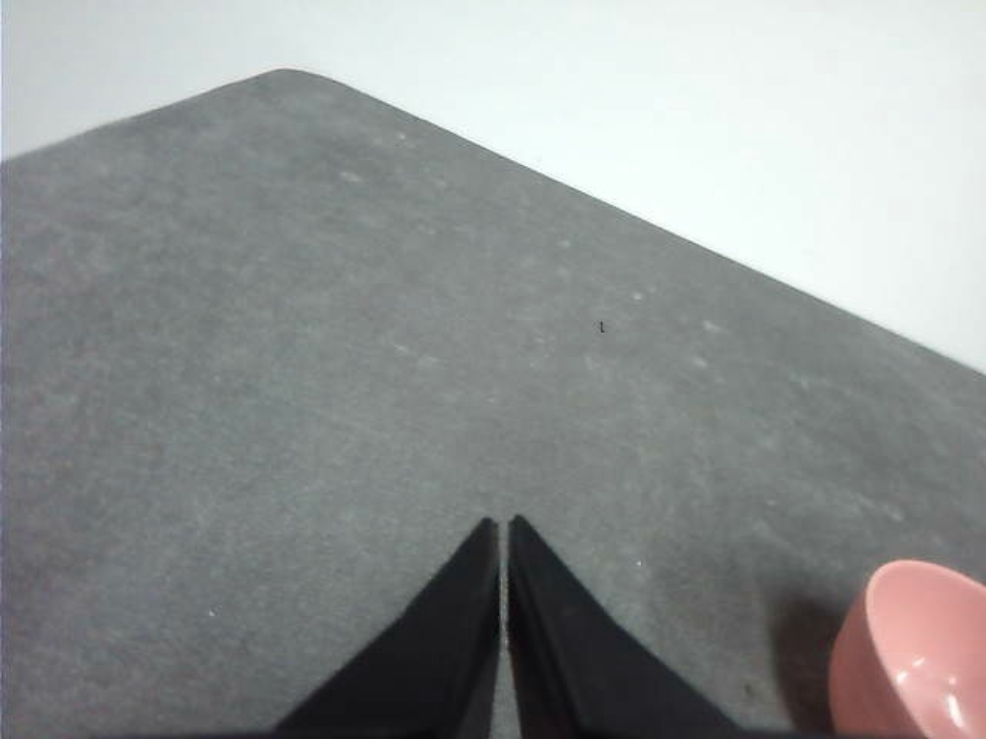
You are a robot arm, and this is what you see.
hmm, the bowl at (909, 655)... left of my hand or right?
Going by the photo, right.
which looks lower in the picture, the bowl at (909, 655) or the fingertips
In the picture, the bowl at (909, 655) appears lower than the fingertips.
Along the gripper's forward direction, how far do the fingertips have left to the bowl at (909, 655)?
About 12.7 cm, forward only.
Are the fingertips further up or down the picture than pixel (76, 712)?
The fingertips are further up in the picture.
